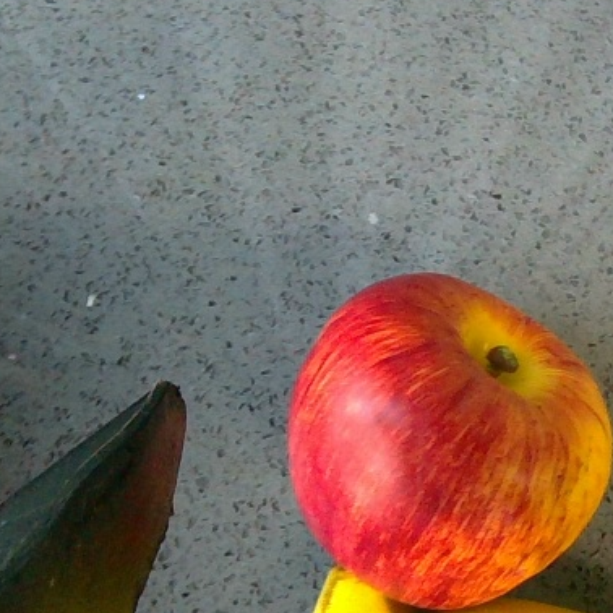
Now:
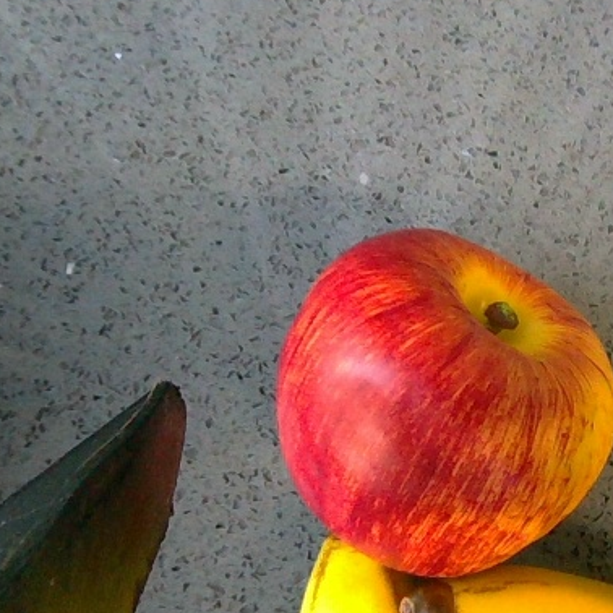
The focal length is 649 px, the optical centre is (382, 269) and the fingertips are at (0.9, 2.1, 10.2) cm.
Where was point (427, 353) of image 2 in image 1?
[432, 397]
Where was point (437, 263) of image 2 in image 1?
[442, 309]
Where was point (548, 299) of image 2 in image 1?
[548, 342]
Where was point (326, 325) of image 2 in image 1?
[337, 367]
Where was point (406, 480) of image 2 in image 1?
[410, 517]
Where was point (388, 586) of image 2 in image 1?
out of view
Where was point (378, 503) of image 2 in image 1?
[383, 537]
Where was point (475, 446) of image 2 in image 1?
[476, 486]
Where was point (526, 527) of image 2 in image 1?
[523, 564]
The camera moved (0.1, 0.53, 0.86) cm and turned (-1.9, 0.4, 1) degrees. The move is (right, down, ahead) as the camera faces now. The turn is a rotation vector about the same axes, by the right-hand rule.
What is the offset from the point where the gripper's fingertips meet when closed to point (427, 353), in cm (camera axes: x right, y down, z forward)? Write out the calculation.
In image 1: (432, 397)
Lens distortion: small
With the camera's turn undone = (432, 397) rotated by (1.9, -0.4, -1) degrees = (429, 374)
Parallax in y = 374 − 353 = 21 px
Pixels from centre = 374 − 269 = 105 px
Depth = (focal length × move down − pixels from centre × move ahead) ÷ parallax = (649 × 0.53 − 105 × 0.86) ÷ 21 = (343.97 − 90.3) ÷ 21 = 253.67 ÷ 21 = 12.1 cm
Right of the camera = (x − centre x) × depth ÷ focal length = (427 − 382) × 12.1 ÷ 649 = 0.8 cm
Down from the camera = (y − centre y) × depth ÷ focal length = (353 − 269) × 12.1 ÷ 649 = 1.6 cm
Offset = (right, down, depth) − fingertips = (0.8, 1.6, 12.1) − (0.9, 2.1, 10.2) = (-0.1, -0.5, 1.9) cm
Between the fingers? no
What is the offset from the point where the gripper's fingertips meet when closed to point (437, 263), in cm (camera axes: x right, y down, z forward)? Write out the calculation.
In image 1: (442, 309)
Lens distortion: small
With the camera's turn undone = (442, 309) rotated by (1.9, -0.4, -1) degrees = (438, 286)
Parallax in y = 286 − 263 = 23 px
Pixels from centre = 286 − 269 = 17 px
Depth = (focal length × move down − pixels from centre × move ahead) ÷ parallax = (649 × 0.53 − 17 × 0.86) ÷ 23 = (343.97 − 14.62) ÷ 23 = 329.35 ÷ 23 = 14.3 cm
Right of the camera = (x − centre x) × depth ÷ focal length = (437 − 382) × 14.3 ÷ 649 = 1.2 cm
Down from the camera = (y − centre y) × depth ÷ focal length = (263 − 269) × 14.3 ÷ 649 = -0.1 cm
Offset = (right, down, depth) − fingertips = (1.2, -0.1, 14.3) − (0.9, 2.1, 10.2) = (0.3, -2.2, 4.1) cm
Between the fingers? no
